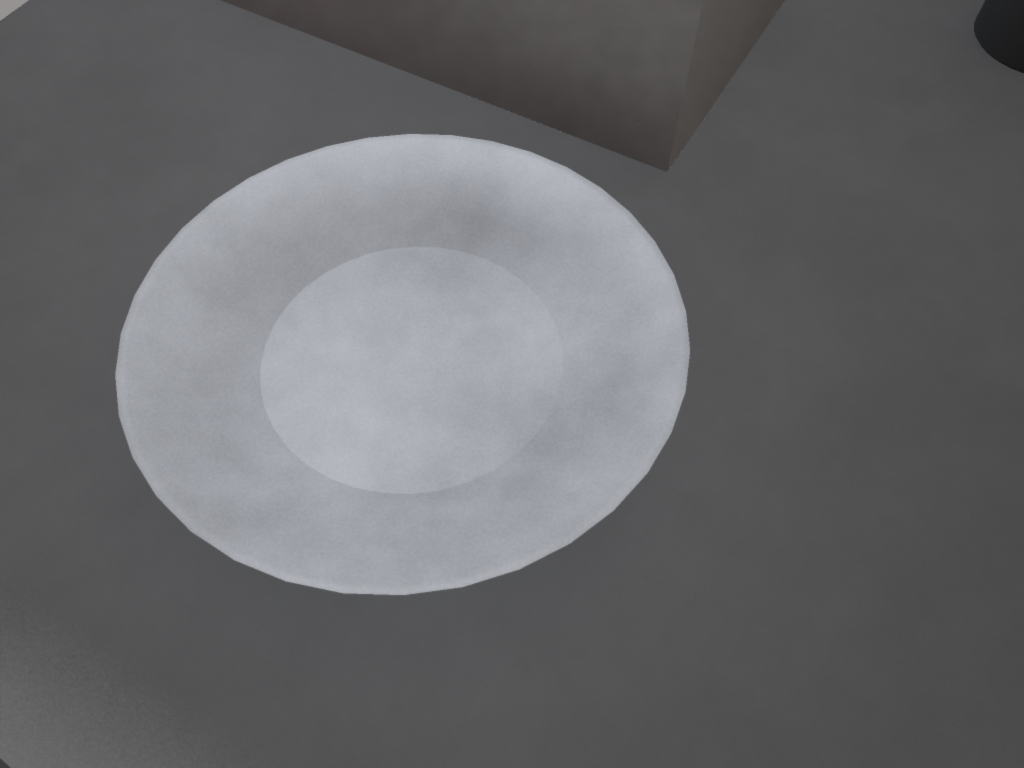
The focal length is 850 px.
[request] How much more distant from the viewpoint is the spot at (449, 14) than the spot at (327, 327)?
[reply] Around 4.7 centimeters, I think.
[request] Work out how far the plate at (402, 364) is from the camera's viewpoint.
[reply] 28.1 centimeters or so.
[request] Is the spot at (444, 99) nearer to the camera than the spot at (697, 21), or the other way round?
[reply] The spot at (697, 21) is the nearer one.
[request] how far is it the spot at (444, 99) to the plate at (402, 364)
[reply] Roughly 14.1 centimeters in a straight line.
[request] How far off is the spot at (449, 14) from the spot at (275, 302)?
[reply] Just about 13.8 centimeters.
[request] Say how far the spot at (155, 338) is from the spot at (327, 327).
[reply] Close to 5.4 centimeters.
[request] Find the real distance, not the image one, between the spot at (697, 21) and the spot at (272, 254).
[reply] Best guess: 16.5 centimeters.
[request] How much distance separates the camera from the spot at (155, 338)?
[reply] Approximately 26.6 centimeters.
